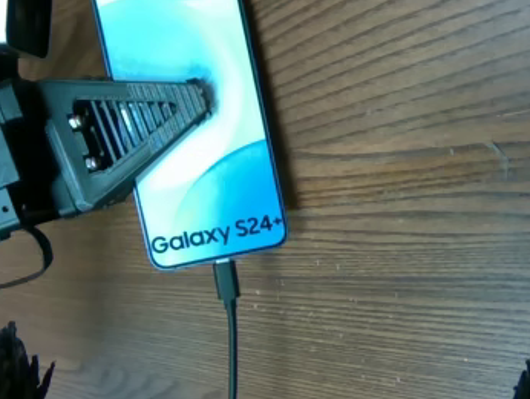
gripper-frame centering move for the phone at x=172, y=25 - 6.6 centimetres left / 3.8 centimetres up.
